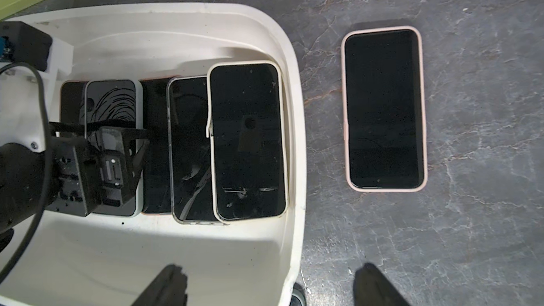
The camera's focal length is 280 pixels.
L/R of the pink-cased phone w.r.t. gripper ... right
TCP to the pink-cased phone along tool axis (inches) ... 7.5
